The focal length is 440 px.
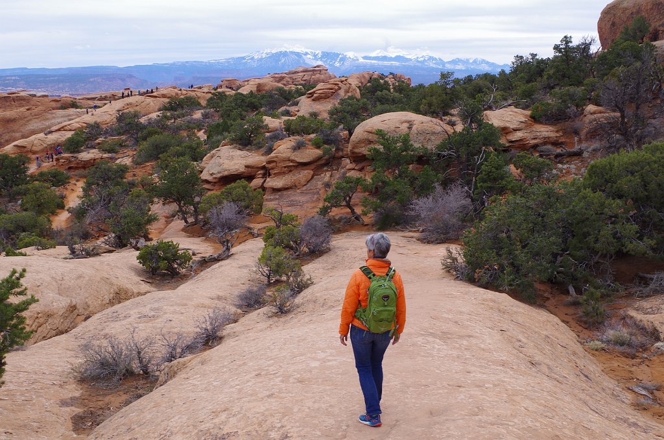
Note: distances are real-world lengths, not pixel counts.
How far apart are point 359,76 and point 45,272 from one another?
5005 centimetres

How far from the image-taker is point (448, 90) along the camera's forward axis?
2498 centimetres

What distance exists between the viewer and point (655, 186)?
35.1 feet

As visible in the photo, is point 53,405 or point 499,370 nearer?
point 499,370

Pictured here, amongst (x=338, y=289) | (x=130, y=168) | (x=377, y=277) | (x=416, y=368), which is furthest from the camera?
(x=130, y=168)

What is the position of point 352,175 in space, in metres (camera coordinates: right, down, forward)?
(1.02, -2.21, 21.69)

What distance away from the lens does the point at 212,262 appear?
16.1 metres

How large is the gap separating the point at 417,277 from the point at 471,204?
6.92 meters

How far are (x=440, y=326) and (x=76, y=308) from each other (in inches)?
362

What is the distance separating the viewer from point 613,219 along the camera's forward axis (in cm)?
1091

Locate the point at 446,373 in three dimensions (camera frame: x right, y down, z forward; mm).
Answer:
(1268, 1700, 4828)

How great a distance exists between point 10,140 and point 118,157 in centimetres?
2059

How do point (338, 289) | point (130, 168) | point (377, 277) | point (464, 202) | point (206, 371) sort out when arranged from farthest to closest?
point (130, 168)
point (464, 202)
point (338, 289)
point (206, 371)
point (377, 277)

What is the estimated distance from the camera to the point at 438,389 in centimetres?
438

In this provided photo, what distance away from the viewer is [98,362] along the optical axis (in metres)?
7.51

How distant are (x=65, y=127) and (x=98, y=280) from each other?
37.7 metres

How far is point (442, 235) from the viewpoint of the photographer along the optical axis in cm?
1430

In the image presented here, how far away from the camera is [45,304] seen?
402 inches

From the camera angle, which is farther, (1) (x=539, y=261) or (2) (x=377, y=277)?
(1) (x=539, y=261)

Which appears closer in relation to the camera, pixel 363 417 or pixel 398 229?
pixel 363 417

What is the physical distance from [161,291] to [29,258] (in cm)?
394

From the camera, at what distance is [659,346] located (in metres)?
7.89

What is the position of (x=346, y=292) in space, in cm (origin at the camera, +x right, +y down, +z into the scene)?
(13, 64, 385)
